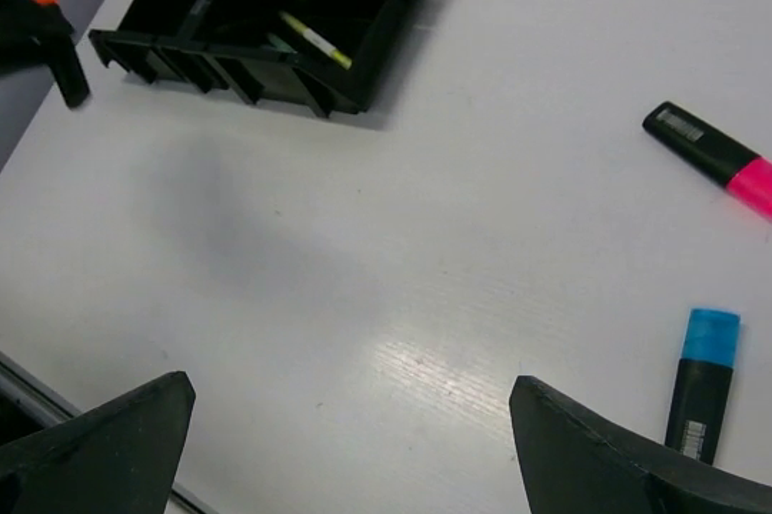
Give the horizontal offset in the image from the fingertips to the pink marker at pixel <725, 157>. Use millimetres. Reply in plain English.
It comes to 226 mm to the right.
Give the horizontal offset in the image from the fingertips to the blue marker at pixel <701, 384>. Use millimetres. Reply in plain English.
It comes to 192 mm to the right.
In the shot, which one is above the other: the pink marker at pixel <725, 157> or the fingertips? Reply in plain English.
The pink marker at pixel <725, 157> appears above the fingertips in the shot.
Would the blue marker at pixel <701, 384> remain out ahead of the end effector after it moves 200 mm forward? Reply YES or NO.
NO.
